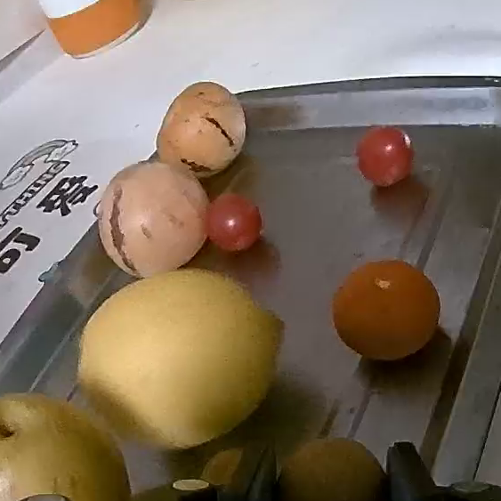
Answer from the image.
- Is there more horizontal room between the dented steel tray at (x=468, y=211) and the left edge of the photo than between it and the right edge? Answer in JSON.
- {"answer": "yes"}
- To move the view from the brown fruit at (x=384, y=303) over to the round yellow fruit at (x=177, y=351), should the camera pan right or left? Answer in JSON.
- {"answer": "left"}
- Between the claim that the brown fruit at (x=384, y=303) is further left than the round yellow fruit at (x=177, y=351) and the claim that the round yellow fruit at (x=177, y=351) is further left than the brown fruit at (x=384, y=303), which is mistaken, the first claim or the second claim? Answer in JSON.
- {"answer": "the first claim"}
